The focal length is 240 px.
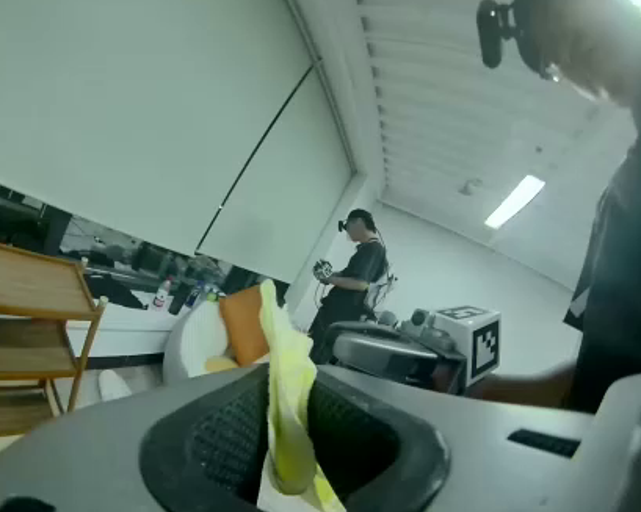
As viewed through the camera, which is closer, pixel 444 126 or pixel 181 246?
pixel 181 246

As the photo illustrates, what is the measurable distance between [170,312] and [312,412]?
59.34 inches

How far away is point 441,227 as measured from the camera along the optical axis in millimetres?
3848

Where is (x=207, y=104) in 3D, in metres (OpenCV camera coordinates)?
(-0.588, -0.832, 1.051)

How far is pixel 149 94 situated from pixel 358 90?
178.4 cm

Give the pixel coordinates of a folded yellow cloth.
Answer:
(290, 404)

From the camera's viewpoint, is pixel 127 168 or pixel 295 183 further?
pixel 295 183

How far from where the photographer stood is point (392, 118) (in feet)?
7.69

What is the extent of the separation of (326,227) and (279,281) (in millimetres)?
952

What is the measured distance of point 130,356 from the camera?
105.6 centimetres

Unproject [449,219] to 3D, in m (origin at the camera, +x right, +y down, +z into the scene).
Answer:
(2.133, -0.583, 3.740)

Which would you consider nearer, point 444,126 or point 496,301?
point 444,126

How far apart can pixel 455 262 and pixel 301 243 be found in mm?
2641

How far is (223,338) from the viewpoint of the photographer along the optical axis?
1.39 metres

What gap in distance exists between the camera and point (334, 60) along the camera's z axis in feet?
5.18

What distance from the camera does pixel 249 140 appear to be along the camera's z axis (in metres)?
1.43

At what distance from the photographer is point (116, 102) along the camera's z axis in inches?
26.19

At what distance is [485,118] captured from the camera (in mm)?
1744
